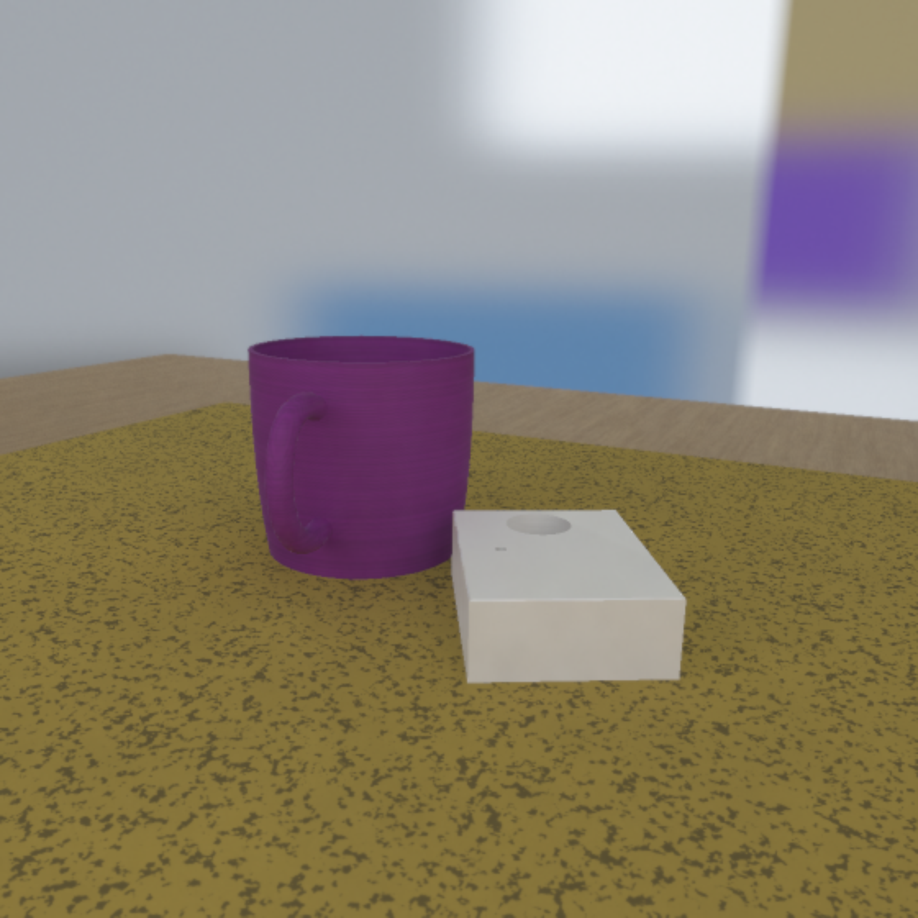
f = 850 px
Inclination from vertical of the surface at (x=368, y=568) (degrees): 8
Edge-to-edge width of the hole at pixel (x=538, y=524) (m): 0.025
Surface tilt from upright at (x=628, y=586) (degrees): 90
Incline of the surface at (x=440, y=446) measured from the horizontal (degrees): 88
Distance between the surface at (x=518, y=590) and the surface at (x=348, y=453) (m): 0.097
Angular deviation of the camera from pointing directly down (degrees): 76
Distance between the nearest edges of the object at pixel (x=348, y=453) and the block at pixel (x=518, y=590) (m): 0.007
